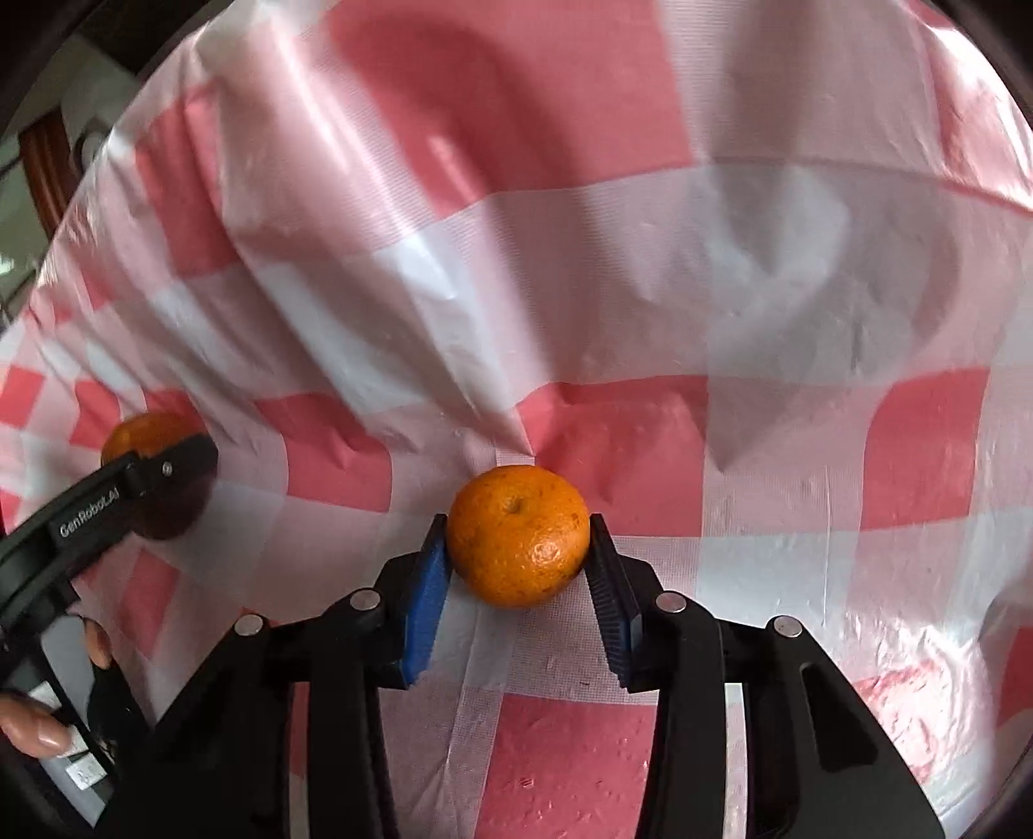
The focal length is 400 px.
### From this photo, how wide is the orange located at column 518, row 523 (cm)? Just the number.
3.6

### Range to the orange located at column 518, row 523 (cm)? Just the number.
9.2

